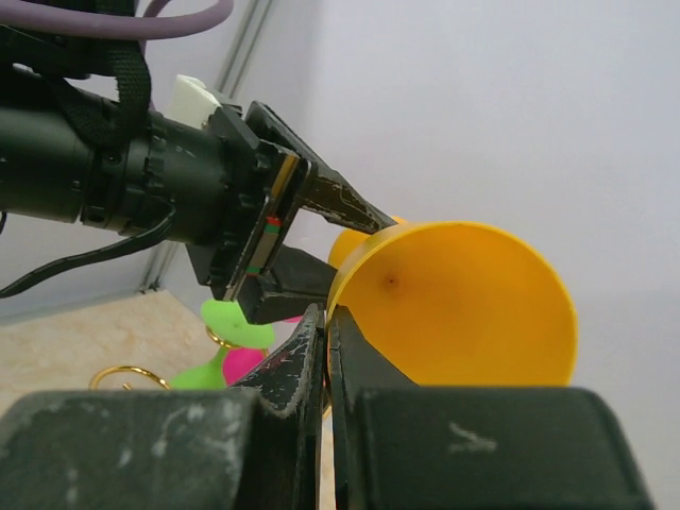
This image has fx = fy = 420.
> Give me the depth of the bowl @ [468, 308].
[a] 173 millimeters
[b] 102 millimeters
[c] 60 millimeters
a
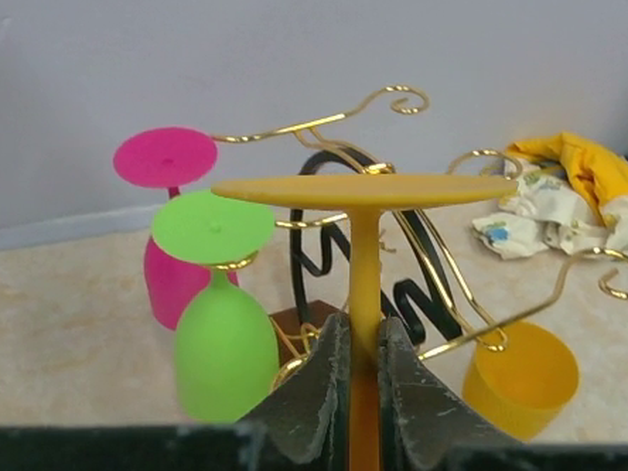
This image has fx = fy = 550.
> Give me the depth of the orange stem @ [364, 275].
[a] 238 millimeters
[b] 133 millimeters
b
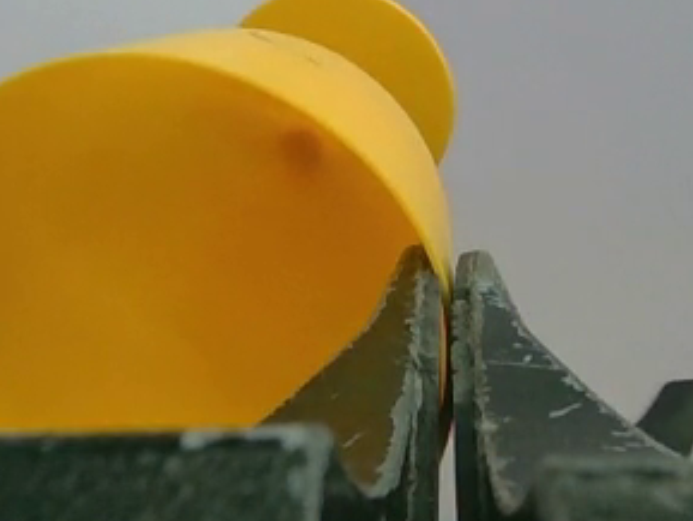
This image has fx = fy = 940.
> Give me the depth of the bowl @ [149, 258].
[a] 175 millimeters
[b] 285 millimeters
a
